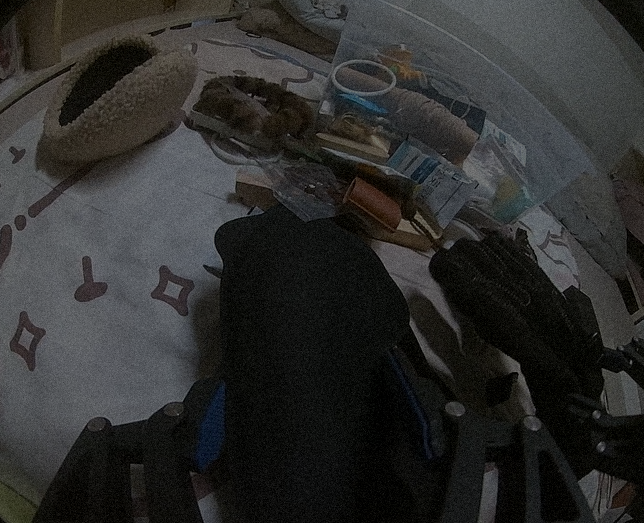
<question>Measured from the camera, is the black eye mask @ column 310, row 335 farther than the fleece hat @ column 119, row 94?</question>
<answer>nope</answer>
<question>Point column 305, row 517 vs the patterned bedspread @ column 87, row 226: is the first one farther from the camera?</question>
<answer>nope</answer>
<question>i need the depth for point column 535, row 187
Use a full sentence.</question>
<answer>From the viewpoint of this photo, point column 535, row 187 is 30.7 cm away.</answer>
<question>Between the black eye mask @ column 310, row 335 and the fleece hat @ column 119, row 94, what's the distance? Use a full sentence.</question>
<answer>The actual distance between the black eye mask @ column 310, row 335 and the fleece hat @ column 119, row 94 is close to 21.0 cm.</answer>
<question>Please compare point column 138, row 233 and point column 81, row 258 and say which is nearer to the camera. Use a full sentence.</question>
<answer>Of point column 138, row 233 and point column 81, row 258, the camera is closer to point column 81, row 258.</answer>
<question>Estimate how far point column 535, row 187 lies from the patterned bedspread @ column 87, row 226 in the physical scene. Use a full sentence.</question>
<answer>The real-world distance between the patterned bedspread @ column 87, row 226 and point column 535, row 187 is approximately 51.0 cm.</answer>
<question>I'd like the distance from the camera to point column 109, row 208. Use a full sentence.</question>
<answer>Point column 109, row 208 sits 16.6 cm from the camera.</answer>
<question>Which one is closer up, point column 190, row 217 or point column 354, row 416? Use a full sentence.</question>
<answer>Comparing point column 190, row 217 and point column 354, row 416, the smaller distance from the camera belongs to point column 354, row 416.</answer>
